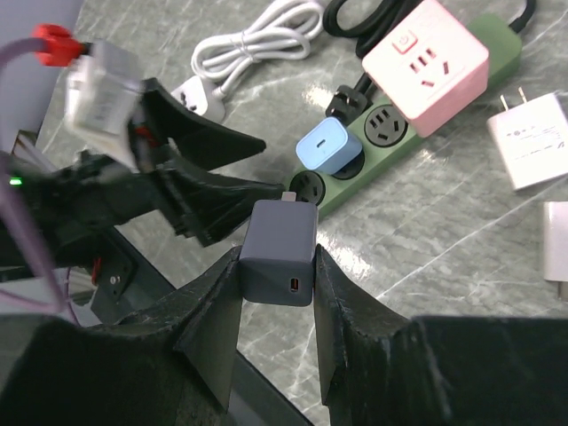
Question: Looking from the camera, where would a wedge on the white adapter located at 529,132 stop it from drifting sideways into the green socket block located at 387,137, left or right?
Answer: left

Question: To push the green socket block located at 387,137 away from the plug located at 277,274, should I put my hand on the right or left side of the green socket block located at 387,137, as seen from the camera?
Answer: left

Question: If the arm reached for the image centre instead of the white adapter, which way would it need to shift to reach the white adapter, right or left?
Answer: right

